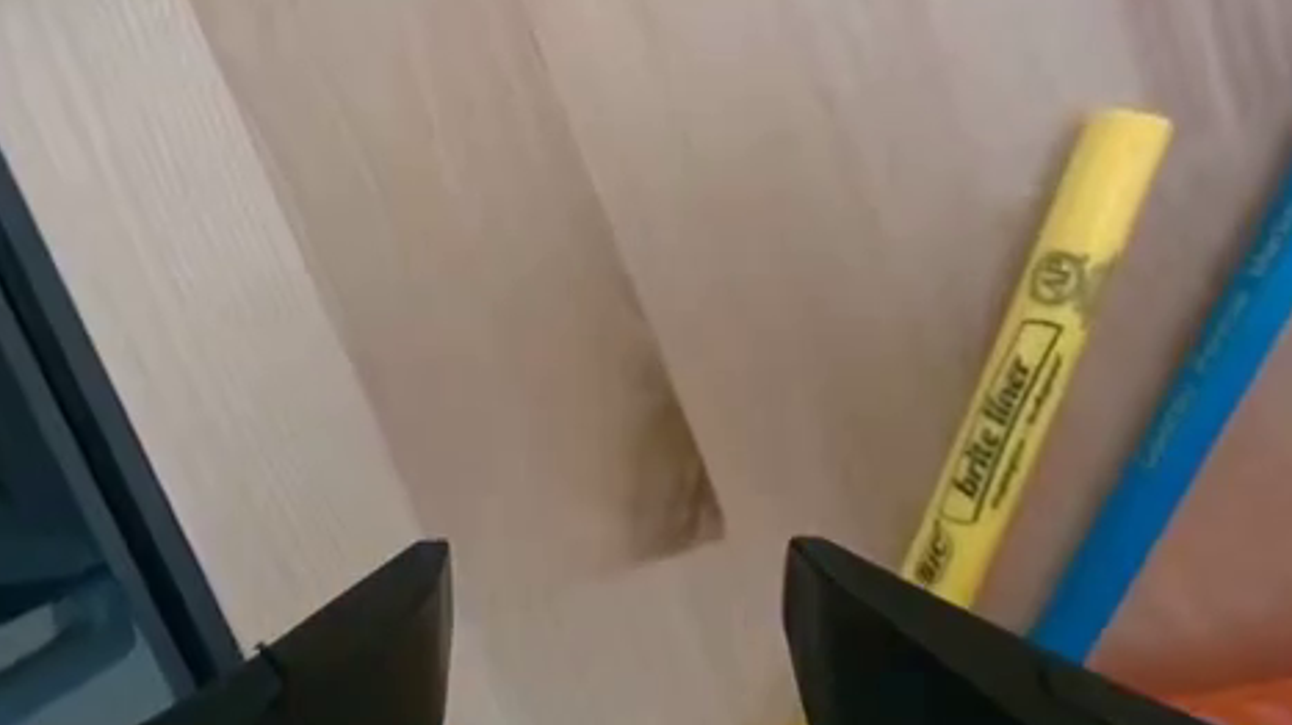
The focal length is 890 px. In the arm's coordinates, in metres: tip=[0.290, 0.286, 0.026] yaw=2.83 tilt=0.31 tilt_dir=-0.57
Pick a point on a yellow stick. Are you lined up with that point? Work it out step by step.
Yellow stick: pixel (994, 499)
Going straight down, the gripper lands at: (656, 491)
Error right in the image ≈ 0.045 m
Error up in the image ≈ 0.007 m
Image right, in the arm's axes = (cos(yaw), sin(yaw)) = (cos(2.83), sin(2.83)) = (-0.952, 0.307)
Image up, in the arm's axes = (-sin(yaw), cos(yaw)) = (-0.307, -0.952)
Move = error right × image right + error up × image up = 0.045 × (-0.952, 0.307) + 0.007 × (-0.307, -0.952) = (-0.045, 0.007) m
Target = tip + move = (0.290, 0.286) + (-0.045, 0.007) = (0.245, 0.293) m
Distance to move = √((-0.045)² + 0.007²) = 0.046 m
Lined up (within 0.02 m)? 0.046 ≥ 0.02, so no
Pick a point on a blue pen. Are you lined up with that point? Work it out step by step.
Blue pen: pixel (1218, 394)
Going straight down, the gripper lands at: (656, 491)
Error right in the image ≈ 0.070 m
Error up in the image ≈ 0.021 m
Image right, in the arm's axes = (cos(yaw), sin(yaw)) = (cos(2.83), sin(2.83)) = (-0.952, 0.307)
Image up, in the arm's axes = (-sin(yaw), cos(yaw)) = (-0.307, -0.952)
Move = error right × image right + error up × image up = 0.070 × (-0.952, 0.307) + 0.021 × (-0.307, -0.952) = (-0.073, 0.001) m
Target = tip + move = (0.290, 0.286) + (-0.073, 0.001) = (0.217, 0.287) m
Distance to move = √((-0.073)² + 0.001²) = 0.073 m
Lined up (within 0.02 m)? 0.073 ≥ 0.02, so no
